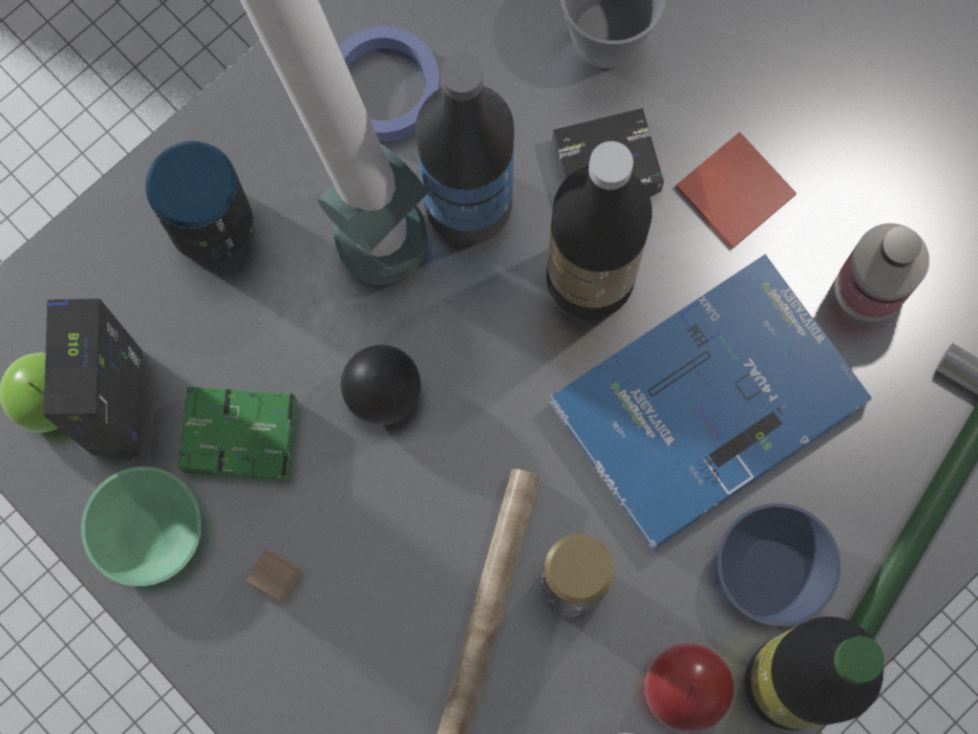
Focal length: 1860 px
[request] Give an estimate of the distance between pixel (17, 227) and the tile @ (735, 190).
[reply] ~3.7 feet
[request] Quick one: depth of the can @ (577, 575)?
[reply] ~4.6 feet
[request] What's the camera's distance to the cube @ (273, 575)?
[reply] ~4.9 feet
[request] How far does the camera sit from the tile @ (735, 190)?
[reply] ~5.3 feet
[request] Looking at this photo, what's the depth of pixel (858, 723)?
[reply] ~7.3 feet
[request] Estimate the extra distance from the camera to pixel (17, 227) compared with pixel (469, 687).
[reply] ~2.9 feet
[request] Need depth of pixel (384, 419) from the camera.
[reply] ~5.0 feet
